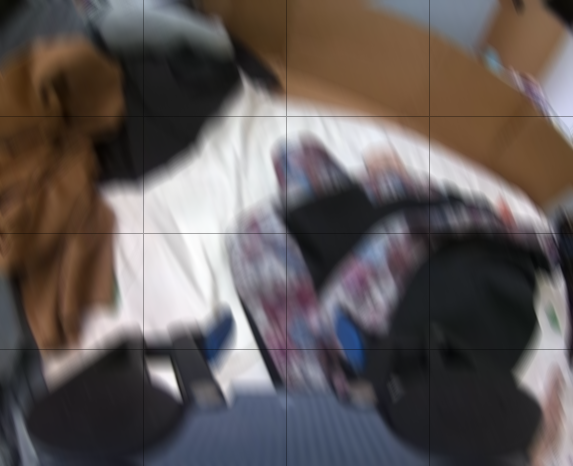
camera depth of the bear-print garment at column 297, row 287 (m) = 0.219
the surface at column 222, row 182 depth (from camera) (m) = 0.293
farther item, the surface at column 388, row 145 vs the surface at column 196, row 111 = surface at column 388, row 145
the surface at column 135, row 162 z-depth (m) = 0.265
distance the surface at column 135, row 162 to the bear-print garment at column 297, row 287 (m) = 0.234
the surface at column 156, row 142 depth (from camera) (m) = 0.266
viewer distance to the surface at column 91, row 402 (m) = 0.042
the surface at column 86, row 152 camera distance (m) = 0.228
